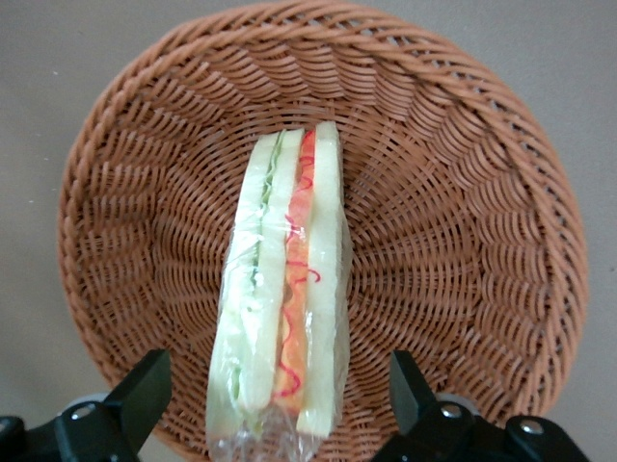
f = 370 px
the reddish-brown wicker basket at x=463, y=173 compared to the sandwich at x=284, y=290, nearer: sandwich
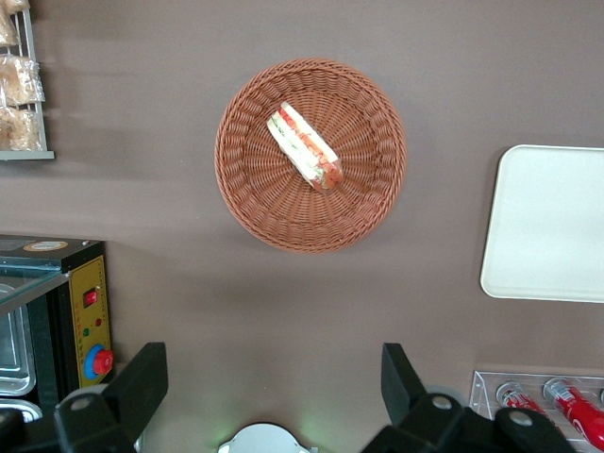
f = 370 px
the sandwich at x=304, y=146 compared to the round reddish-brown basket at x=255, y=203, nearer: sandwich
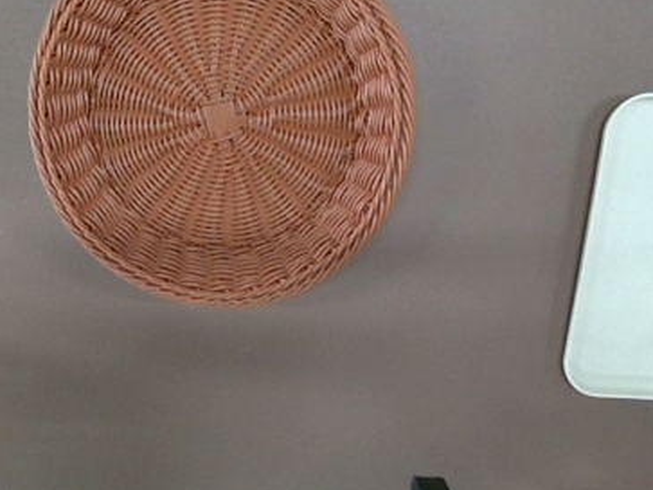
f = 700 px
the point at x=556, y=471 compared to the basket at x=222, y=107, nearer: basket at x=222, y=107
